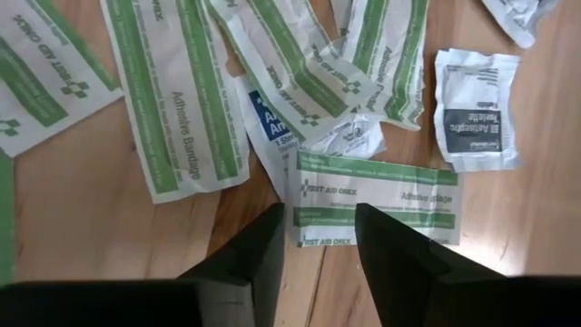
Prompt: If the green-white strip @ (313,163) is struck on the side facing toward the green-and-white strip sachet @ (168,44), which way does it get knocked from the camera's view, left or right?
Response: right

Prompt: With a barrier placed midway between the green-white strip @ (313,163) and the green-striped strip @ (123,19), which side of it in the image, left or right, would the arm reach to grab the green-striped strip @ (123,19)?
Response: left

Prompt: Compared with panning left, does panning the camera right carry less or more chance of the green-and-white strip sachet @ (168,44) blocking the middle of the view?
Response: less

